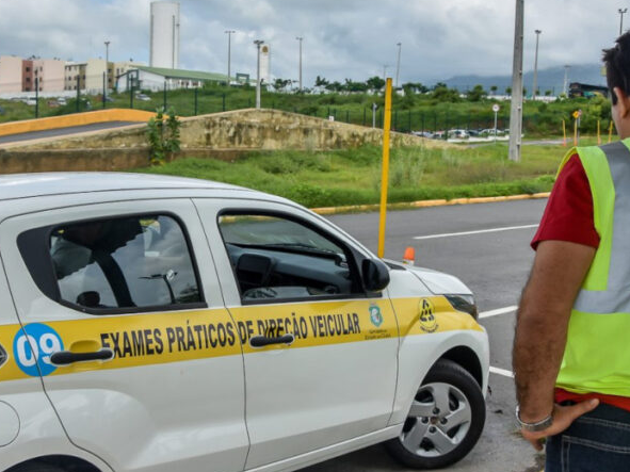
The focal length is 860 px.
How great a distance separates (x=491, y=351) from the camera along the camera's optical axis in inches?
305

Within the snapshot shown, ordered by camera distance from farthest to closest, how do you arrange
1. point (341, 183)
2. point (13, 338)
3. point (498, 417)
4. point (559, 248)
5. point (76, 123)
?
point (76, 123), point (341, 183), point (498, 417), point (13, 338), point (559, 248)

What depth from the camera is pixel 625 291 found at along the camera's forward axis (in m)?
2.24

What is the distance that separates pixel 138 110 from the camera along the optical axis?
111 feet

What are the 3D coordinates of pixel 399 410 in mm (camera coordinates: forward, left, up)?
(4701, -452, -946)

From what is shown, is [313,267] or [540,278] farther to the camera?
[313,267]

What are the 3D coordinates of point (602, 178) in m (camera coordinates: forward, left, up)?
(2.24, -0.72, 0.15)

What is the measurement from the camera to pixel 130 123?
3088 centimetres

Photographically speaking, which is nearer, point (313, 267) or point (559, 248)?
point (559, 248)

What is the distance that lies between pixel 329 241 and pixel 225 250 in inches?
30.9

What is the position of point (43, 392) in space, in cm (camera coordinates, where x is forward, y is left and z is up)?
(319, 103, -59)

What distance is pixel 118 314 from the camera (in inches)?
138

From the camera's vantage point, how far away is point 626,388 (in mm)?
2256

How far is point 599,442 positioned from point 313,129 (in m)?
30.2

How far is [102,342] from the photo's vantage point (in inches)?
133

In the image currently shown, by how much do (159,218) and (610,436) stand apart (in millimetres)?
2207

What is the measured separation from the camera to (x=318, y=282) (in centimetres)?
453

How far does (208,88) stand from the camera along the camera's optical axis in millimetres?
50304

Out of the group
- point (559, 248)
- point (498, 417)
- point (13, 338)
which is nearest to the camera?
point (559, 248)

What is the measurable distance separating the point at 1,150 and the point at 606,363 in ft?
68.4

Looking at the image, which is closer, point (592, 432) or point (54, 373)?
point (592, 432)

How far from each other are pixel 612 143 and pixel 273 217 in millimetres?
2242

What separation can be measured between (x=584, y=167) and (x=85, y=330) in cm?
201
